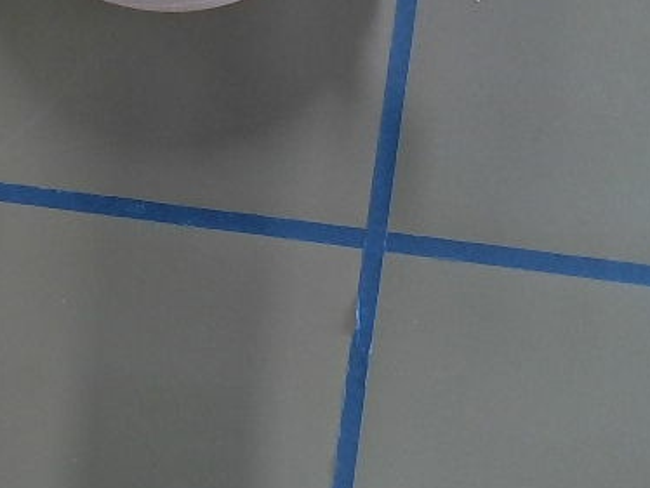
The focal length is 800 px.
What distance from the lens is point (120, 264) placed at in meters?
0.40

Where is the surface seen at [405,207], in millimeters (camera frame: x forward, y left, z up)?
(403, -40, 18)

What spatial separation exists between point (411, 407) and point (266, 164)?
0.14m

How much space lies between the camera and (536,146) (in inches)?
15.98

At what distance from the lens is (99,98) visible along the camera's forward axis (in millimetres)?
405

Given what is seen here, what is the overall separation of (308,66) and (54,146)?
137mm

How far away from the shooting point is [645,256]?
403 millimetres

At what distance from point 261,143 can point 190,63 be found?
0.183ft

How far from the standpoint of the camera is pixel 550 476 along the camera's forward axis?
396mm

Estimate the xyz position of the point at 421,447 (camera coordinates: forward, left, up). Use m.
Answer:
(0.396, -0.046, -0.098)

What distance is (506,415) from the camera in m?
0.40

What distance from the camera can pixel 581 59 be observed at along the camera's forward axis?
409mm

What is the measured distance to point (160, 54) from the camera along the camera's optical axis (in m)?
0.41

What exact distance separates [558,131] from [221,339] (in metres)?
0.20

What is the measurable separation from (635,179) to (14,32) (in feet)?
1.06

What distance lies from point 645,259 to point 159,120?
24.8 centimetres

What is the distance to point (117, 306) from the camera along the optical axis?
399 mm

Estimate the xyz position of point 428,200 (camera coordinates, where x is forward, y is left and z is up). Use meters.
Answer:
(0.404, -0.051, 0.022)
